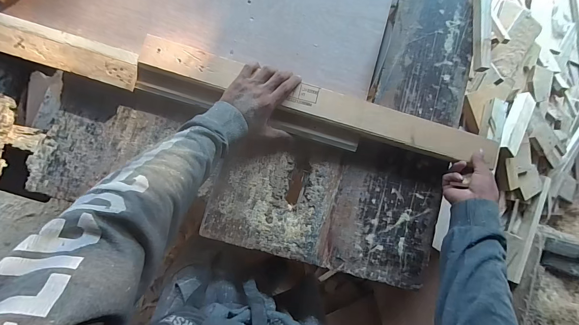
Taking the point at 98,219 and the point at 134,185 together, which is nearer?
the point at 98,219

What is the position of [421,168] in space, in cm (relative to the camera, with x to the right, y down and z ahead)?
(26.7, 1.3, 59.0)

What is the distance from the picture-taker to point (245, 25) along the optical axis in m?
0.579

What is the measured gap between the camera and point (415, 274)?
57.0 centimetres

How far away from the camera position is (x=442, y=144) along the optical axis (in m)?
0.557

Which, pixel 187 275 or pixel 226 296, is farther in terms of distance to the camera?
pixel 187 275

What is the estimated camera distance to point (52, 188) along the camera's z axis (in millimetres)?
529

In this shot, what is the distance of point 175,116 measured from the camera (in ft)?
1.824

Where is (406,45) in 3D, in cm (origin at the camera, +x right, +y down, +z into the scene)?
(24.7, -24.6, 61.4)

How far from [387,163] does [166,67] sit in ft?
1.486

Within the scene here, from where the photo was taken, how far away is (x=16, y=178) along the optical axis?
535 millimetres

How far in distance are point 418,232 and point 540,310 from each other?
1028mm

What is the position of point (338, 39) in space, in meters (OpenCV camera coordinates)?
(0.098, -0.248, 0.590)

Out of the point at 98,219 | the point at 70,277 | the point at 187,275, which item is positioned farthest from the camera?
the point at 187,275

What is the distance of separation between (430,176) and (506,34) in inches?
35.78

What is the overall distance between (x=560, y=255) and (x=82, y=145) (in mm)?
1510

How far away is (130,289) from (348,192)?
0.411m

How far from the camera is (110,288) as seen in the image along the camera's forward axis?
0.230 metres

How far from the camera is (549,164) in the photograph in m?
1.200

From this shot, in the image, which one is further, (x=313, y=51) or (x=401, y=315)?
(x=401, y=315)

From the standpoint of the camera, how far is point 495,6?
1.285 m

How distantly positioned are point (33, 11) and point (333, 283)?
1299mm

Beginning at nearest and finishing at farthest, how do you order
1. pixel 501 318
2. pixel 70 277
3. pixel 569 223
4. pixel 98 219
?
pixel 70 277, pixel 98 219, pixel 501 318, pixel 569 223
